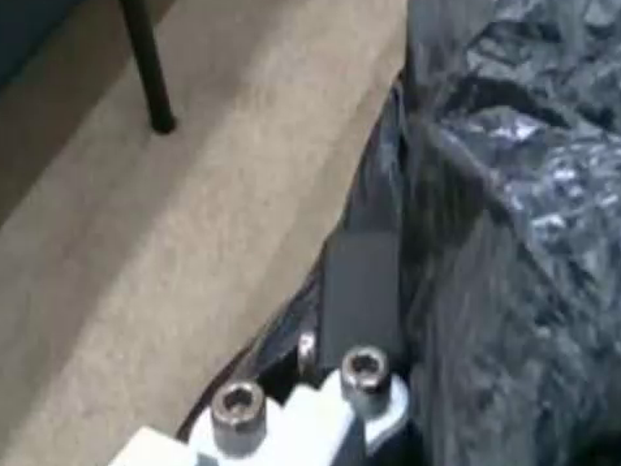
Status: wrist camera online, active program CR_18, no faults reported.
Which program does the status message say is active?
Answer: The active program is CR_18.
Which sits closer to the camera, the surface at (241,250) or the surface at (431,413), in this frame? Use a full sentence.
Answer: Depth-wise, of the surface at (241,250) and the surface at (431,413), the nearer is the surface at (431,413).
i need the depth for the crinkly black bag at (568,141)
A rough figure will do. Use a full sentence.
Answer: Seen from the camera, the crinkly black bag at (568,141) lies at a depth of 0.09 m.
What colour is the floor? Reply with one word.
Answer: Beige
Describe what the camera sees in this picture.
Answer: Shiny, wrinkled black plastic fills the right side of the view, with beige flooring to the left and a thin dark leg standing on it near the top. At the bottom, a white part of the gripper with two metal socket-head bolts is in view, next to a flat dark piece.
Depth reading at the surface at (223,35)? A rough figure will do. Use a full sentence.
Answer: The estimated depth of the surface at (223,35) from the camera is 0.84 m.
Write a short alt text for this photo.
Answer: A wrist-camera view of a bolted white gripper part beside crumpled black plastic over a pale floor.
